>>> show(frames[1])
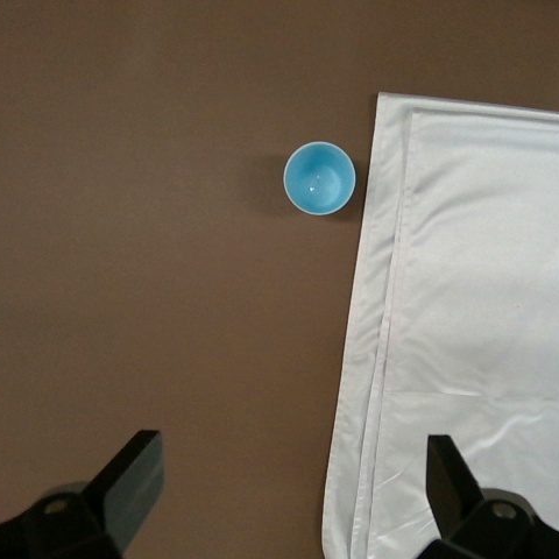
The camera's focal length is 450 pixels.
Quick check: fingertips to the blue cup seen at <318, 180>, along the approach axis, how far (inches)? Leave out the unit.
16.2
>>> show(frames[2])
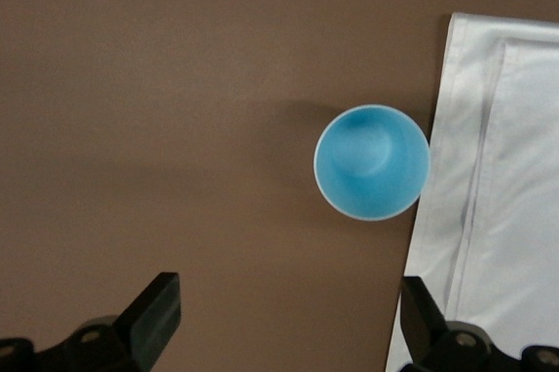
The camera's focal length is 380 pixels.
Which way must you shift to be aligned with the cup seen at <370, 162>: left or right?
right
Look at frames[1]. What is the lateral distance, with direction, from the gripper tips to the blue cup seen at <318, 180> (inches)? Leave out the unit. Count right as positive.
0.1
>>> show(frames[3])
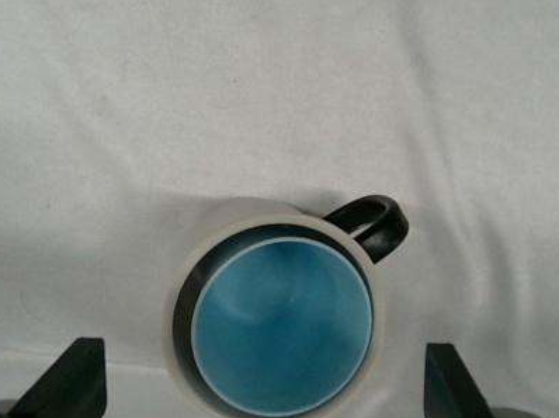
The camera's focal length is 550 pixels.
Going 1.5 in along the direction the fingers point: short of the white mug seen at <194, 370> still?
yes
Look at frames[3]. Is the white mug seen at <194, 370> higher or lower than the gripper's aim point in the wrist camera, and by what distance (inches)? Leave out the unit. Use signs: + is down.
1.1
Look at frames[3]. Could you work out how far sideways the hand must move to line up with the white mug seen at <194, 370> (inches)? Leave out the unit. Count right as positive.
-1.3
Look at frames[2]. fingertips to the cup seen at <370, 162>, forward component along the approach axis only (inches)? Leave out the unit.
6.7
